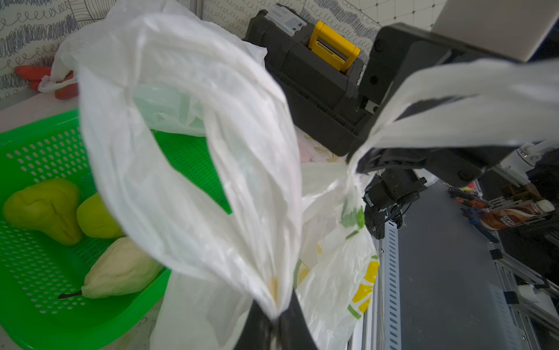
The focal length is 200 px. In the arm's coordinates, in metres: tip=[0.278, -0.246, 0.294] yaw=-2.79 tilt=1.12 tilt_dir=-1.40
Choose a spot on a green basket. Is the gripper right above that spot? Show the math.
Green basket: at (43, 269)
Going straight down, the gripper lands at: (215, 307)
Offset right in the image ≈ -0.212 m
Offset up in the image ≈ 0.033 m
Image right, in the arm's axes = (cos(yaw), sin(yaw)) = (cos(-2.79), sin(-2.79)) = (-0.939, -0.344)
Image up, in the arm's axes = (-sin(yaw), cos(yaw)) = (0.344, -0.939)
Move = offset right × image right + offset up × image up = -0.212 × (-0.939, -0.344) + 0.033 × (0.344, -0.939) = (0.210, 0.042) m
Target = tip + move = (0.278, -0.246) + (0.210, 0.042) = (0.488, -0.204) m
Length of the move = √(0.210² + 0.042²) = 0.214 m
Lined up (within 0.02 m)? 0.214 ≥ 0.02, so no
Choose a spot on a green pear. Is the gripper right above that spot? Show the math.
Green pear: at (97, 224)
Going straight down, the gripper lands at: (215, 307)
Offset right in the image ≈ -0.170 m
Offset up in the image ≈ 0.080 m
Image right, in the arm's axes = (cos(yaw), sin(yaw)) = (cos(-2.79), sin(-2.79)) = (-0.939, -0.344)
Image up, in the arm's axes = (-sin(yaw), cos(yaw)) = (0.344, -0.939)
Move = offset right × image right + offset up × image up = -0.170 × (-0.939, -0.344) + 0.080 × (0.344, -0.939) = (0.187, -0.017) m
Target = tip + move = (0.278, -0.246) + (0.187, -0.017) = (0.465, -0.263) m
Length of the move = √(0.187² + (-0.017)²) = 0.188 m
Lined up (within 0.02 m)? 0.188 ≥ 0.02, so no
